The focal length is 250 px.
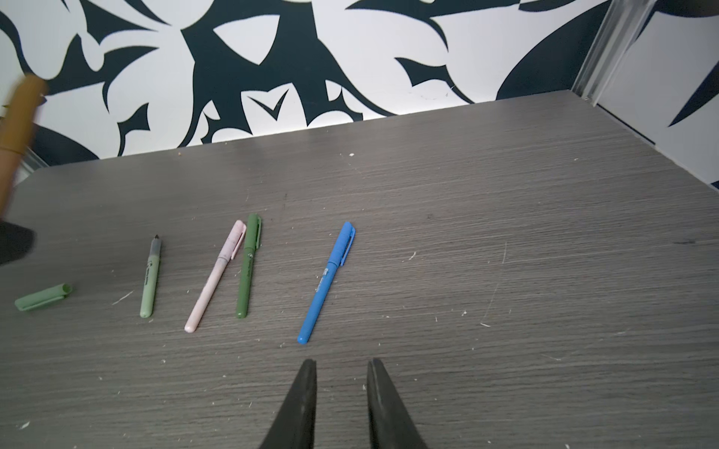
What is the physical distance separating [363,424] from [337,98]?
496 millimetres

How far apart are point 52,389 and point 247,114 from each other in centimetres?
47.4

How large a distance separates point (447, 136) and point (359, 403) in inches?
15.14

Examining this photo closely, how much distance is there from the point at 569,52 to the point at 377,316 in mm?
563

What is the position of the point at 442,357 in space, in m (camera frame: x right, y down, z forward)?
(0.083, 0.102, 0.210)

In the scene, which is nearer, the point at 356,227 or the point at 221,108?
the point at 356,227

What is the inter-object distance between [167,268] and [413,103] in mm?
500

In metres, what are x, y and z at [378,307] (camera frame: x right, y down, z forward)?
(0.034, 0.074, 0.246)

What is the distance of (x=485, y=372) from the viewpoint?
199 mm

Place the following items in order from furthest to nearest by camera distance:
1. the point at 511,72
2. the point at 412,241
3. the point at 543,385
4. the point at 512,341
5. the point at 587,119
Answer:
the point at 511,72 > the point at 587,119 > the point at 412,241 > the point at 512,341 > the point at 543,385

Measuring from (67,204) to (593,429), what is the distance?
0.755m

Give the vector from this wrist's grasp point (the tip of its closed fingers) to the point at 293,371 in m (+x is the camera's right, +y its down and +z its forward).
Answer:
(-0.043, 0.068, 0.126)

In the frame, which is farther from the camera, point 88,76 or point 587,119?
point 88,76

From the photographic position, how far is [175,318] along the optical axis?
27.3cm

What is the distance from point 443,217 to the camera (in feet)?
1.009

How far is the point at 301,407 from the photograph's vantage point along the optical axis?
6.9 centimetres

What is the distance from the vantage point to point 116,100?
0.512 metres

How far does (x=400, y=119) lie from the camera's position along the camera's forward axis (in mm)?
476

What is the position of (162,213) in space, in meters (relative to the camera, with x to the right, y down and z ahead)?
(-0.286, -0.021, 0.400)

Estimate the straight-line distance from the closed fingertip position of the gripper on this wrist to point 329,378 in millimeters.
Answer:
138

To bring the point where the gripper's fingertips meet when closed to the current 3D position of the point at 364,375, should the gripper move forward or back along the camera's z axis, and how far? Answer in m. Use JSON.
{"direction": "forward", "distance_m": 0.116}

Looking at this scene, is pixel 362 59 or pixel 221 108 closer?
pixel 362 59

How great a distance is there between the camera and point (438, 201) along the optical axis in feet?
1.070

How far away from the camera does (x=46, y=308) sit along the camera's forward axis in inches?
12.24

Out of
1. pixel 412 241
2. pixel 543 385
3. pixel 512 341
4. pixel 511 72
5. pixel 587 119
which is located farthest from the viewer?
pixel 511 72

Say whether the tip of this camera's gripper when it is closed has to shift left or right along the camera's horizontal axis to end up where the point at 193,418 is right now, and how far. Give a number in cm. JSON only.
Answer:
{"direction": "left", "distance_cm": 12.4}

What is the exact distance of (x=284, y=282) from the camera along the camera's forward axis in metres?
0.281
